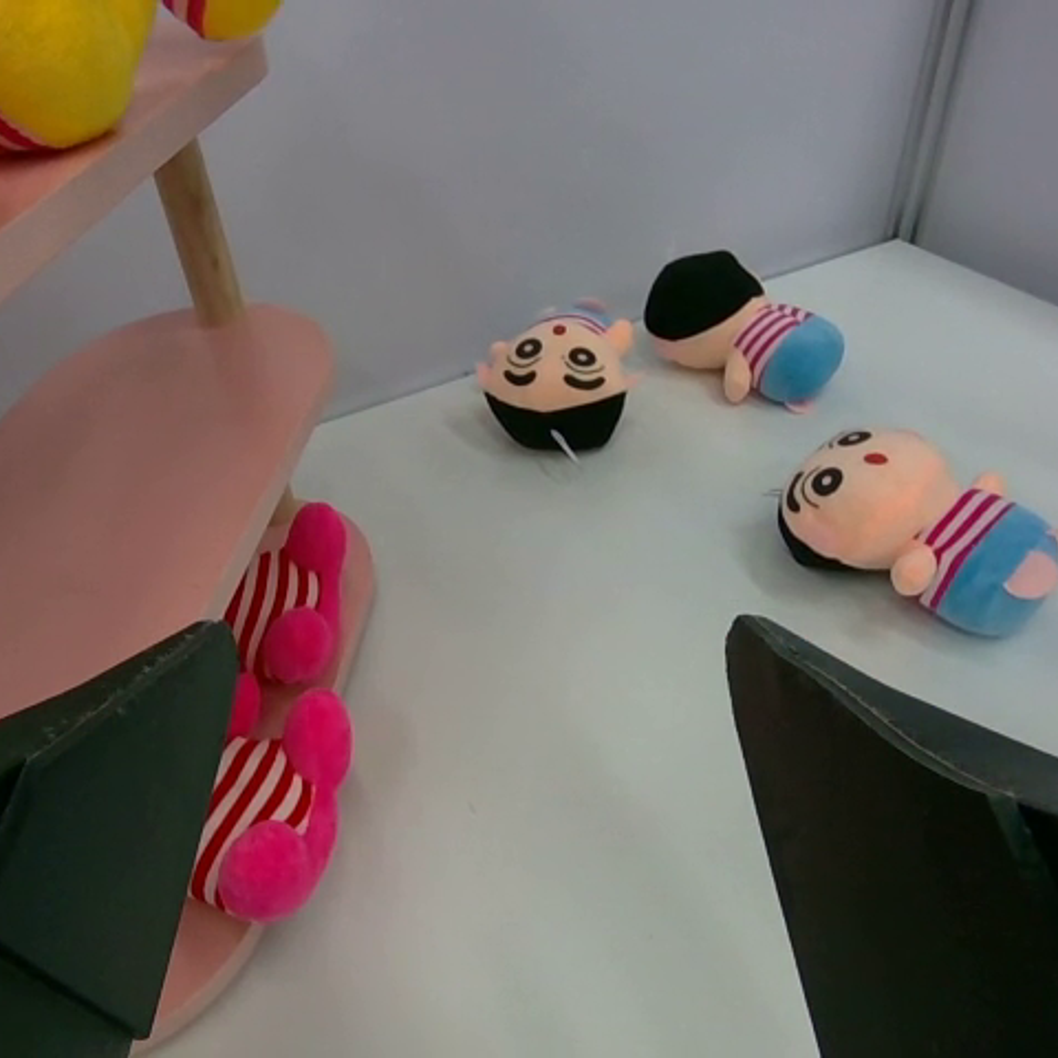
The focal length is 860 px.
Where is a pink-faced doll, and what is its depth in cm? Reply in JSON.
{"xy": [713, 320], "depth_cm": 76.6}
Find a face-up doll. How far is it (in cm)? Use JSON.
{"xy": [873, 501], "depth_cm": 53.3}
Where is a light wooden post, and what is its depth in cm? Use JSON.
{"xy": [184, 181], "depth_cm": 48.1}
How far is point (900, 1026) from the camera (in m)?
0.088
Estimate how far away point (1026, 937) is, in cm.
6.7
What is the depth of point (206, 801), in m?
0.136
